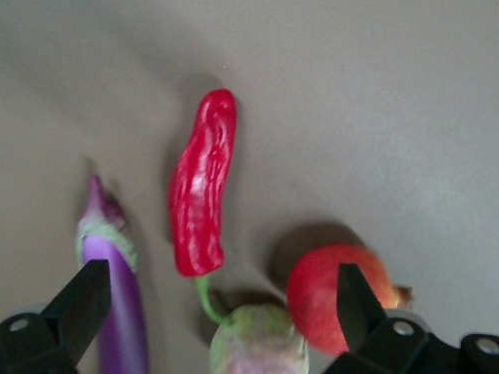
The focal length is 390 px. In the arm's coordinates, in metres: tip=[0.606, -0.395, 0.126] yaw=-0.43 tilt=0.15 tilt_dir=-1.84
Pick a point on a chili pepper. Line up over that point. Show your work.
Chili pepper: at (198, 182)
Going straight down, the gripper lands at: (230, 181)
Gap right in the picture ≈ -0.020 m
Gap up in the picture ≈ 0.012 m
Picture right, in the arm's axes = (cos(yaw), sin(yaw)) = (cos(-0.43), sin(-0.43)) = (0.909, -0.417)
Picture up, in the arm's axes = (-sin(yaw), cos(yaw)) = (0.417, 0.909)
Move = gap right × picture right + gap up × picture up = -0.020 × (0.909, -0.417) + 0.012 × (0.417, 0.909) = (-0.013, 0.019) m
Target = tip + move = (0.606, -0.395) + (-0.013, 0.019) = (0.593, -0.376) m
Distance to move = √((-0.013)² + 0.019²) = 0.023 m
Lined up before the move (within 0.02 m)? 0.023 ≥ 0.02, so no
